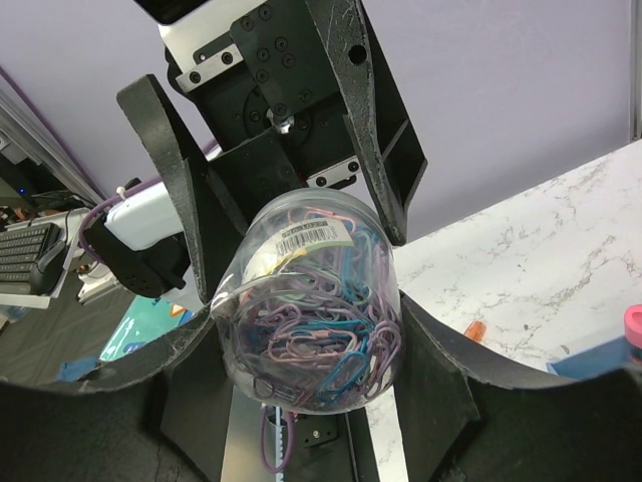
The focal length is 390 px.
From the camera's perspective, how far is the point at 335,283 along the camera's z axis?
100mm

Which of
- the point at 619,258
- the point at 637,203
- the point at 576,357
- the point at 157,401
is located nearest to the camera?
the point at 157,401

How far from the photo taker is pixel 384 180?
146 millimetres

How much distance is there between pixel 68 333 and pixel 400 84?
3243 mm

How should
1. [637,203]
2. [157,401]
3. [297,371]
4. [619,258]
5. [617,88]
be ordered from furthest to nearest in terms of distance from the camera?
[617,88] > [637,203] > [619,258] > [297,371] > [157,401]

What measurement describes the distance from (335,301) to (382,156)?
0.084m

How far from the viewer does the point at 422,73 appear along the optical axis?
2.273 ft

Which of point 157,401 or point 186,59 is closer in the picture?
point 157,401

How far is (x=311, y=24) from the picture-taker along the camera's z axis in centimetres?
18.1

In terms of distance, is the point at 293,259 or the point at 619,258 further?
the point at 619,258

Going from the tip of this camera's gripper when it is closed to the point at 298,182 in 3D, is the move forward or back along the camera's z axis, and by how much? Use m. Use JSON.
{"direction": "forward", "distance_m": 0.066}

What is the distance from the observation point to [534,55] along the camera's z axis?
690 millimetres

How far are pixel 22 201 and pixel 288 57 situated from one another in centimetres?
72.9

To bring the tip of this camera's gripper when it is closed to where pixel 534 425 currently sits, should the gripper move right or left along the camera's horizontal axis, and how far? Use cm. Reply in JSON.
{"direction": "right", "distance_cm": 3.0}

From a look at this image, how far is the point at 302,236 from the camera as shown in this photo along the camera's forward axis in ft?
0.385

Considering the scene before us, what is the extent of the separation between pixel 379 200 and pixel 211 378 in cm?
8.2

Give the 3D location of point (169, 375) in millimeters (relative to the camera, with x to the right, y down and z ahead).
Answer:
(-29, 25, 74)

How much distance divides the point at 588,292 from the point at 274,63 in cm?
61.3

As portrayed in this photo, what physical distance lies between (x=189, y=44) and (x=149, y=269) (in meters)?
0.328

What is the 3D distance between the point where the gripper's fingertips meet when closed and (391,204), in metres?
0.045

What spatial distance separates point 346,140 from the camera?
0.216m

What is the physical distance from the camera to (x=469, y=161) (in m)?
0.811

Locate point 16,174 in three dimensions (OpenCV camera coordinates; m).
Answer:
(-0.533, -0.119, 0.684)

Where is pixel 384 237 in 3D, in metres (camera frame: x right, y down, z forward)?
(0.024, -0.002, 0.142)

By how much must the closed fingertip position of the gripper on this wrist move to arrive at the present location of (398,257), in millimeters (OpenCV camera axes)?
(171, 13, 690)

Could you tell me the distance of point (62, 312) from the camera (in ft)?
10.876
